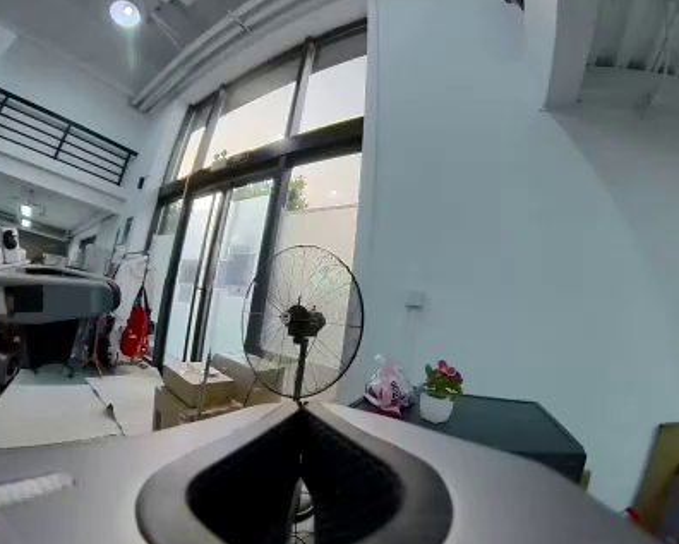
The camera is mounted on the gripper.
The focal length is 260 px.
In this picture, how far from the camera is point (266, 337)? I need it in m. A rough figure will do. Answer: Depth: 1.99 metres.
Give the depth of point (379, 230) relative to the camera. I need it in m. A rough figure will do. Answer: 1.47 metres.
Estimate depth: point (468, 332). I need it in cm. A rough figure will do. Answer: Estimated at 119 centimetres.
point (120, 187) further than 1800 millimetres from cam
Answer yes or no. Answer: yes
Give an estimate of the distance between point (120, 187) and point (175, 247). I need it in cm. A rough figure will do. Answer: roughly 214 centimetres
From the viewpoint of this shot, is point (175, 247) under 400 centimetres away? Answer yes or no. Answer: yes
